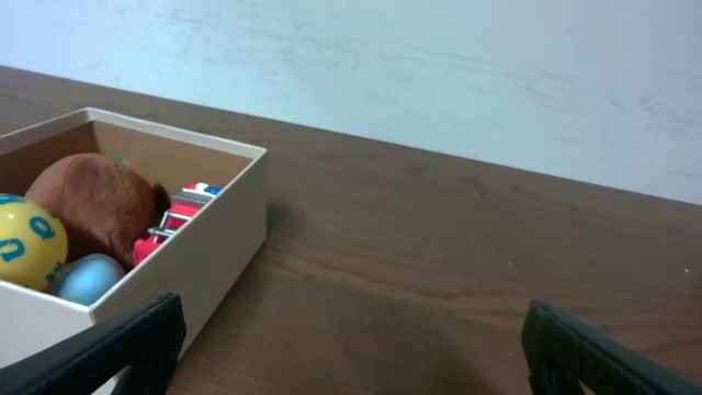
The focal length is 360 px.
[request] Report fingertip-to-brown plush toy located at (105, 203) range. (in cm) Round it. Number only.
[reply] 25
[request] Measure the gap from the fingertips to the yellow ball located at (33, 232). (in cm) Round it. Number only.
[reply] 21
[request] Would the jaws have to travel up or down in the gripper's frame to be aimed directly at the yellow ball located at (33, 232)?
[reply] down
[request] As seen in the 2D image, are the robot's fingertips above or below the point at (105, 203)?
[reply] below
